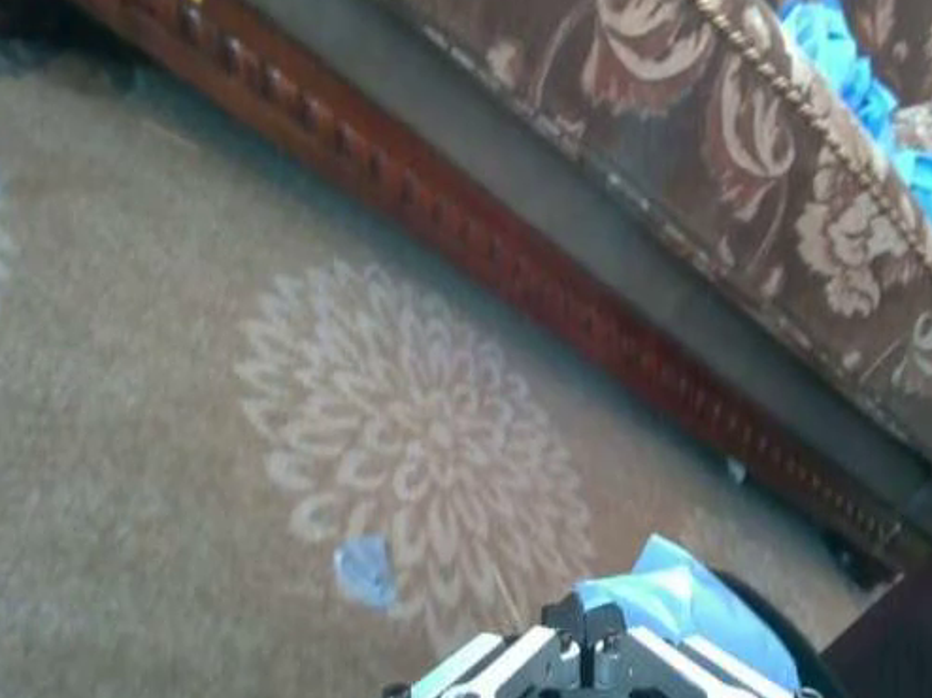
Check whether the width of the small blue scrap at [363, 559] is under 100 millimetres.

Yes.

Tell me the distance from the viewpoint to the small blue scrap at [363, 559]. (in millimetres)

540 millimetres.

